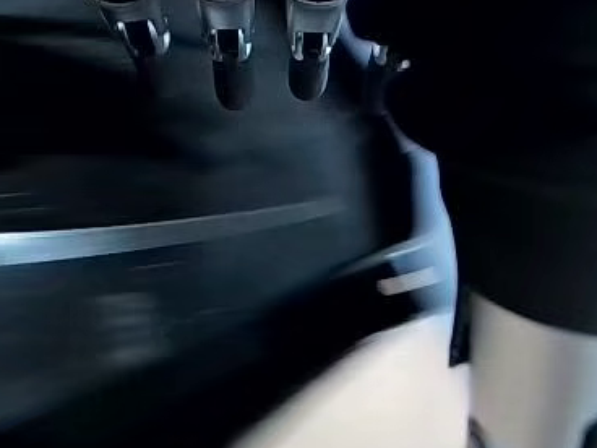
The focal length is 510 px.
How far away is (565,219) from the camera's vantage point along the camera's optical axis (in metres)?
0.06

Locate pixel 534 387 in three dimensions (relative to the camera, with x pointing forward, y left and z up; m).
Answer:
(0.079, -0.034, -0.024)

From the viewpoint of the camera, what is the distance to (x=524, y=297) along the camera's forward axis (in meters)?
0.07

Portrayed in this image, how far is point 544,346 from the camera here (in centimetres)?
7.4

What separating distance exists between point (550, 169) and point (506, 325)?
0.03 metres

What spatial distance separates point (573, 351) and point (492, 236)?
0.02 meters

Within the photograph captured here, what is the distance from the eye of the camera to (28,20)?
0.18 meters

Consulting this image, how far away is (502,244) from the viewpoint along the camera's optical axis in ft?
0.23

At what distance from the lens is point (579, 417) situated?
79 millimetres

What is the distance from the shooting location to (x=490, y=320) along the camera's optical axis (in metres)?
0.08

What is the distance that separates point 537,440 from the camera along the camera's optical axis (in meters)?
0.08

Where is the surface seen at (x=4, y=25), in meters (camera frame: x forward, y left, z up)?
(0.180, 0.110, 0.074)

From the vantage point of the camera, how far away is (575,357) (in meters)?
0.07

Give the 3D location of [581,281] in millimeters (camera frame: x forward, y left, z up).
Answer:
(67, -35, -7)
